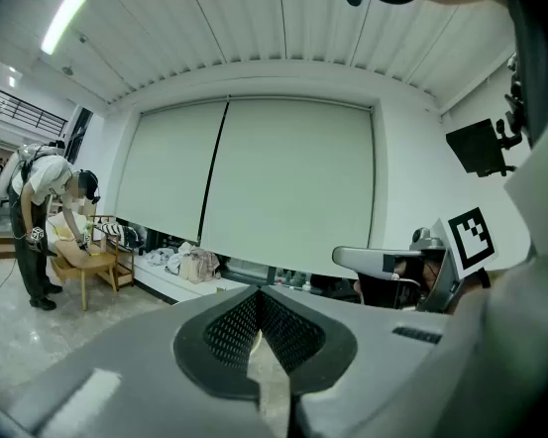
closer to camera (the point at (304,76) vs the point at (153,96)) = the point at (304,76)
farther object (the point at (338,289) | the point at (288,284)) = the point at (288,284)
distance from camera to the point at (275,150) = 4.9 feet
